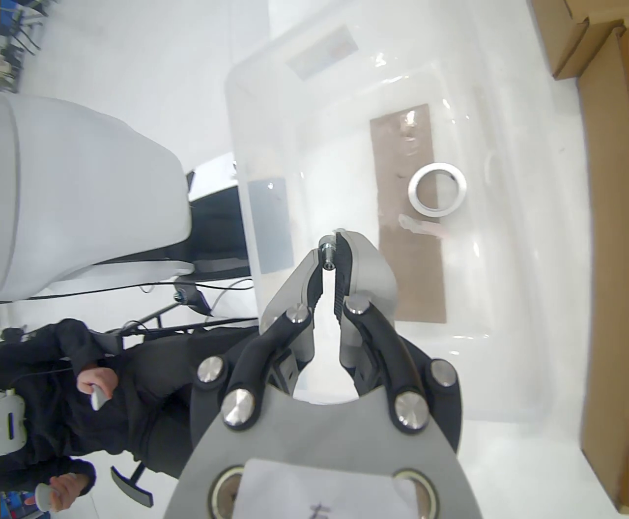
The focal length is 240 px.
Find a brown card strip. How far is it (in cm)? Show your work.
Location: (412, 276)
Opposite edges: (398, 112), (416, 321)
Size in the image = √((416 − 398)² + (321 − 112)²) = 210 px
Physical size ≈ 21.4 cm
Depth = focal length × physical size ÷ size in the image = 240 × 21.4 ÷ 210 = 24.5 cm
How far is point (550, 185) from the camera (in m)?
0.191
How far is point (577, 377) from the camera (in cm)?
18.5
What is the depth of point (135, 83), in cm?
162.7
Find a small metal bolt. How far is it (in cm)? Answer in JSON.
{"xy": [327, 256], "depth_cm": 12.3}
